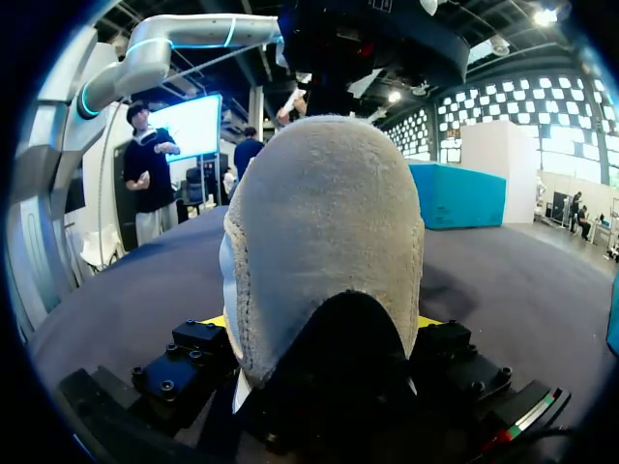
the point at (x=188, y=148) depth ... 62.5 inches
distant one of the point at (x=453, y=156), the point at (x=405, y=278) ... The point at (x=453, y=156)
lens-to-point at (x=191, y=315) distance ... 5.6 inches
sensor-to-point at (x=425, y=247) distance ... 11.5 inches
the point at (x=442, y=251) distance to camera ... 10.8 inches
line length the point at (x=405, y=278) to the point at (x=442, y=251) ... 10.4 inches
the point at (x=200, y=344) depth estimate ... 2.5 inches
